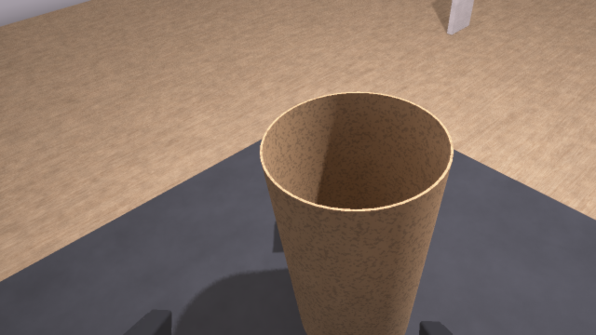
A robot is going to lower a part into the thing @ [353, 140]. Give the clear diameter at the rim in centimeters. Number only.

12.2

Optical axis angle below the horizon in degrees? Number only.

41

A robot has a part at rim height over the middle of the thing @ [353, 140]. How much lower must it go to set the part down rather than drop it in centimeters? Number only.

21.1

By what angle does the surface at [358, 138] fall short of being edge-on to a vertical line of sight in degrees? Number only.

2

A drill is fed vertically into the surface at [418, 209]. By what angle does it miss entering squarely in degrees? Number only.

88

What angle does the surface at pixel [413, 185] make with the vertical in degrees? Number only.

2

